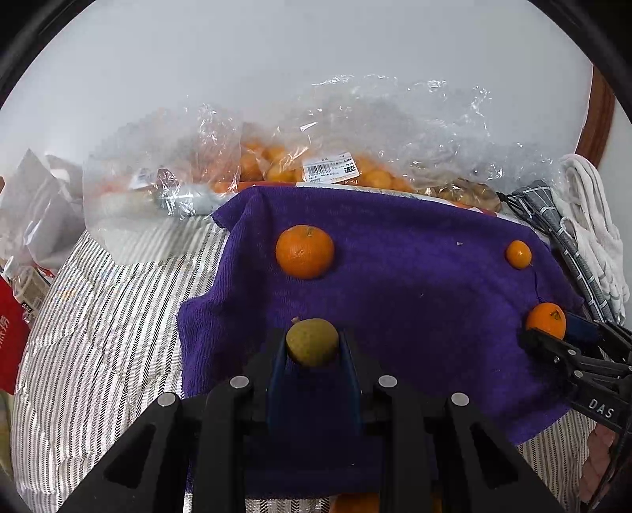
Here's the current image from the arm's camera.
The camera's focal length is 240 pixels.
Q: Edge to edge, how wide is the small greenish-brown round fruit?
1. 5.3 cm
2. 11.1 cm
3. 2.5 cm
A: 3.
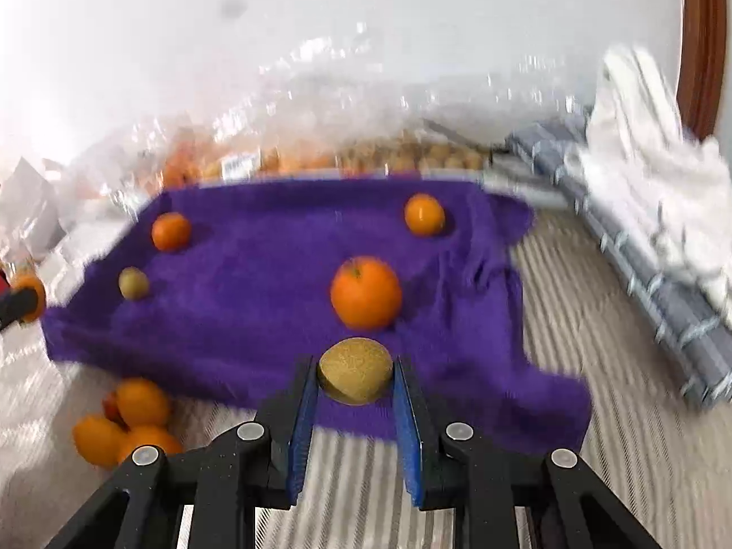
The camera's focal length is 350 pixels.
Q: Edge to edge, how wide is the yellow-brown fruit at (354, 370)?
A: 2.4 cm.
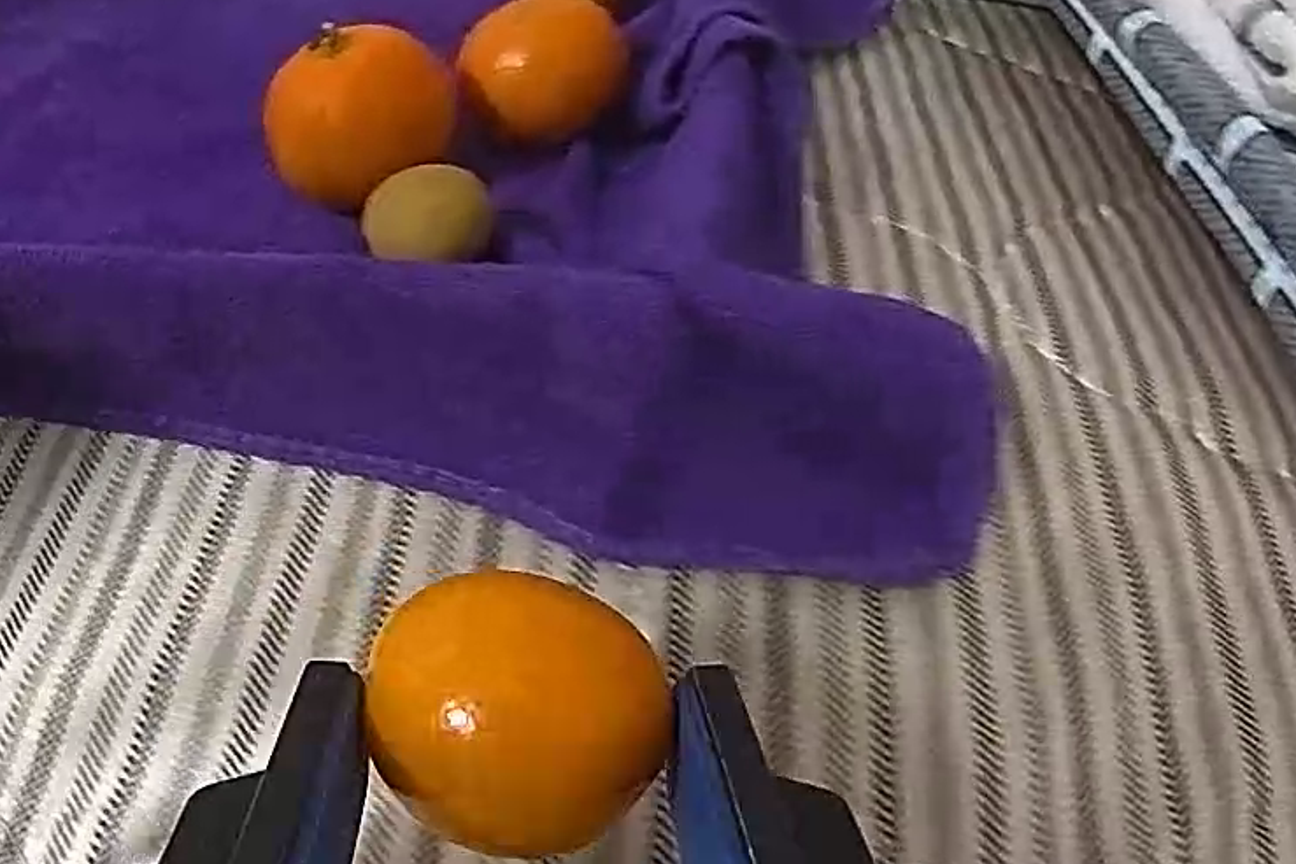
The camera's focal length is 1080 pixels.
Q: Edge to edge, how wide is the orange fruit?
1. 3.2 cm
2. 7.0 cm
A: 1.
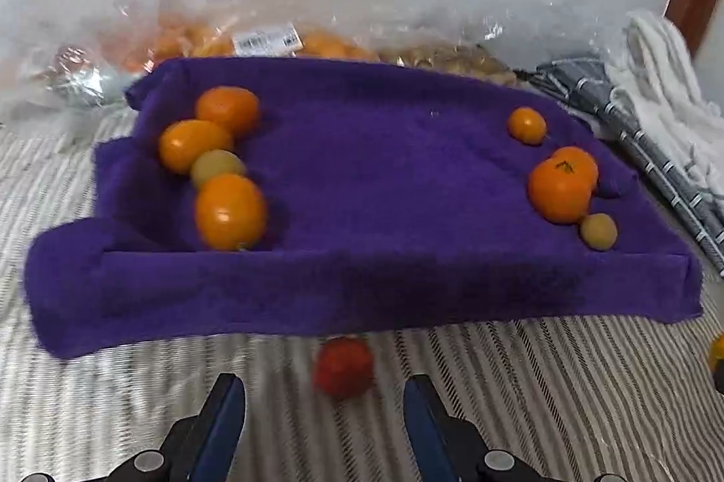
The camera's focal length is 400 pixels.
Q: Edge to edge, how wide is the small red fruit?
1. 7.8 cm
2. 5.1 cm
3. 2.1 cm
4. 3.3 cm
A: 3.
